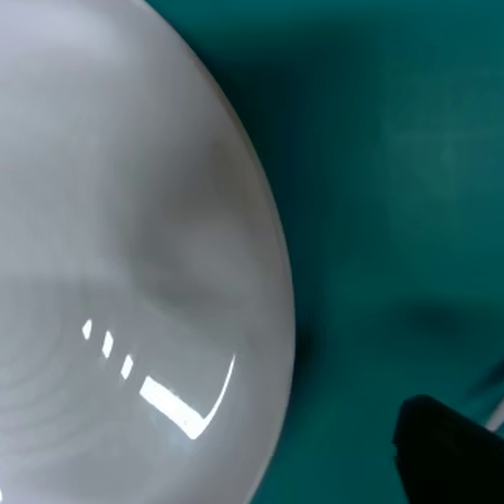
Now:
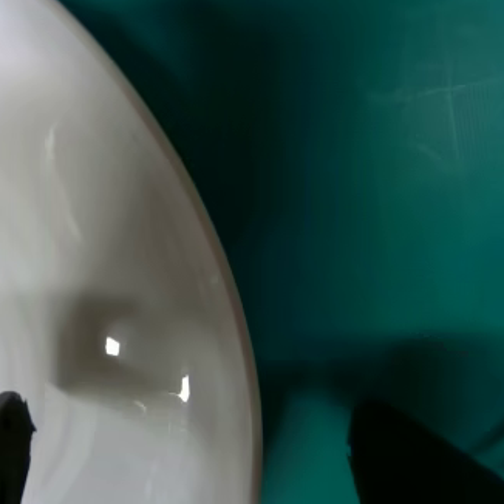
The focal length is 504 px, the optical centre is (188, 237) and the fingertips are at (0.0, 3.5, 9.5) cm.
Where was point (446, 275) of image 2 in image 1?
[435, 266]
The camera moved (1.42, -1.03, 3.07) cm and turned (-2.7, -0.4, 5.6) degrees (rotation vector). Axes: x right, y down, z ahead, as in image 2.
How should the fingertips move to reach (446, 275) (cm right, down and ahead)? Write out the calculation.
Same point in image 1: (435, 266)
Lens distortion: small
Corrected for the turn = (435, 266) rotated by (2.7, 0.4, -5.6) degrees = (440, 218)
Disparity in y = 218 - 275 = -57 px
Pixels from centre = 218 - 237 = -19 px
Depth = (focal length * move down - pixels from centre * move ahead) / disparity = (504 * (-1.03) - (-19) * 3.07) / (-57) = (-519.12 - (-58.33)) / (-57) = -460.79 / (-57) = 8.1 cm
Right of the camera = (x - centre x) * depth / focal length = (446 - 188) * 8.1 / 504 = 4.1 cm
Down from the camera = (y - centre y) * depth / focal length = (275 - 237) * 8.1 / 504 = 0.6 cm
From the fingertips = (right, down, depth) - fingertips = (4.1, 0.6, 8.1) - (0.0, 3.5, 9.5) = (4.1, -2.9, -1.4) cm
Would the fingertips close on that exact spot? no
